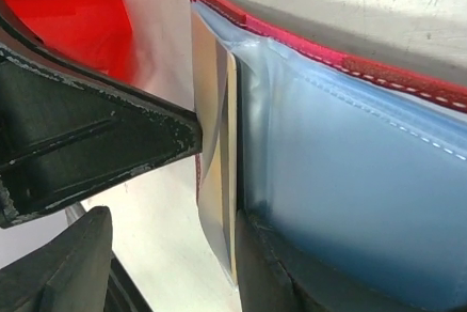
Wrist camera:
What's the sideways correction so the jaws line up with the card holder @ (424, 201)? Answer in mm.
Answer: right 46 mm
